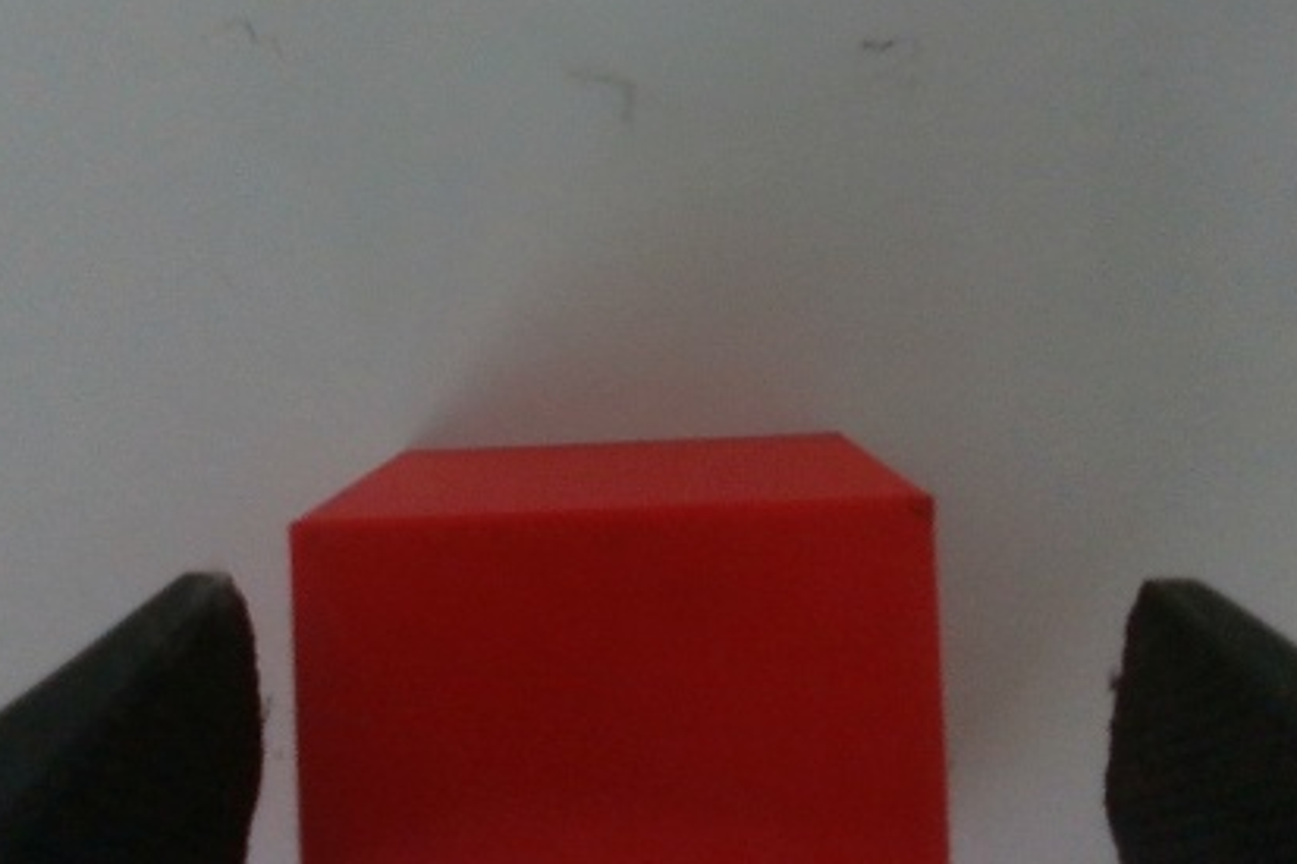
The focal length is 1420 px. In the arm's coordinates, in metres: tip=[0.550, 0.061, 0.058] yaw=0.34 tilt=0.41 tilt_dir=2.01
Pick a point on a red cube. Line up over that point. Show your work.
Red cube: pixel (620, 645)
Spot straight below the gripper: (692, 676)
Offset right in the image ≈ -0.006 m
Offset up in the image ≈ 0.003 m
Image right, in the arm's axes = (cos(yaw), sin(yaw)) = (cos(0.34), sin(0.34)) = (0.943, 0.333)
Image up, in the arm's axes = (-sin(yaw), cos(yaw)) = (-0.333, 0.943)
Move = offset right × image right + offset up × image up = -0.006 × (0.943, 0.333) + 0.003 × (-0.333, 0.943) = (-0.007, 0.001) m
New position = tip + move = (0.550, 0.061) + (-0.007, 0.001) = (0.543, 0.062) m
Distance to move = √((-0.007)² + 0.001²) = 0.007 m
Lined up before moving (within 0.02 m)? 0.007 < 0.02, so yes
